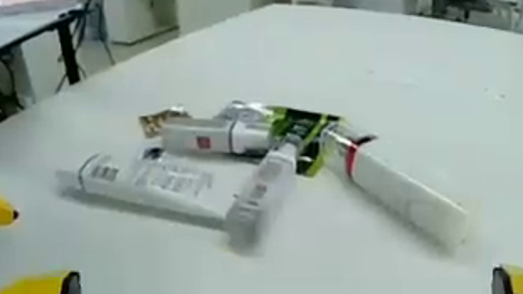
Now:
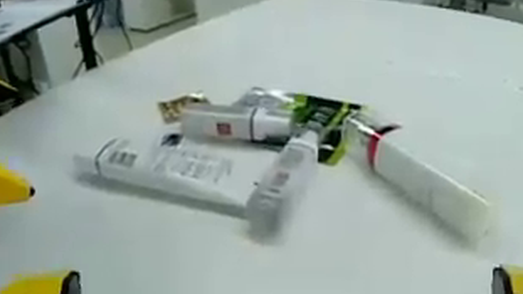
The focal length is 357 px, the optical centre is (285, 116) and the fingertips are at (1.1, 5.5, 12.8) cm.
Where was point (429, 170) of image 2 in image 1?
[406, 179]
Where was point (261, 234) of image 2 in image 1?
[240, 246]
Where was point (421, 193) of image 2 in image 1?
[399, 202]
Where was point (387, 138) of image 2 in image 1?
[364, 149]
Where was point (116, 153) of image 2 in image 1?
[99, 168]
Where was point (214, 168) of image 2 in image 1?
[194, 182]
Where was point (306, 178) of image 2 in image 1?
[284, 191]
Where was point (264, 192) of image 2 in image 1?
[243, 204]
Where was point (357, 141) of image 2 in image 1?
[335, 153]
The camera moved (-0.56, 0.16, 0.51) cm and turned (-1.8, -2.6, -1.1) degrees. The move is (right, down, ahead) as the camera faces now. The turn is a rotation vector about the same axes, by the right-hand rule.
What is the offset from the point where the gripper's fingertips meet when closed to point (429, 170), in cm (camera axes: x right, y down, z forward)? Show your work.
Same point in image 1: (406, 179)
Lens distortion: small
With the camera's turn undone = (406, 179) rotated by (1.8, 2.6, 1.1) degrees = (423, 171)
Disparity in x = 423 - 429 = -6 px, too small to triangulate
Depth by eye ~ 26.6 cm
Right of the camera ~ 11.5 cm
Down from the camera ~ 4.3 cm
From the fingertips = (right, down, depth) - fingertips = (11.5, 4.3, 26.6) - (1.1, 5.5, 12.8) = (10.4, -1.2, 13.8) cm
Is that point where the fingertips would close? no
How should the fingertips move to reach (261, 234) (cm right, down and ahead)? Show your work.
Same point in image 1: (240, 246)
Lens distortion: small
With the camera's turn undone = (240, 246) rotated by (1.8, 2.6, 1.1) degrees = (254, 232)
Disparity in x = 254 - 261 = -7 px, too small to triangulate
Depth by eye ~ 26.1 cm
Right of the camera ~ -1.8 cm
Down from the camera ~ 8.9 cm
From the fingertips = (right, down, depth) - fingertips = (-1.8, 8.9, 26.1) - (1.1, 5.5, 12.8) = (-2.9, 3.4, 13.3) cm
Is that point where the fingertips would close? no
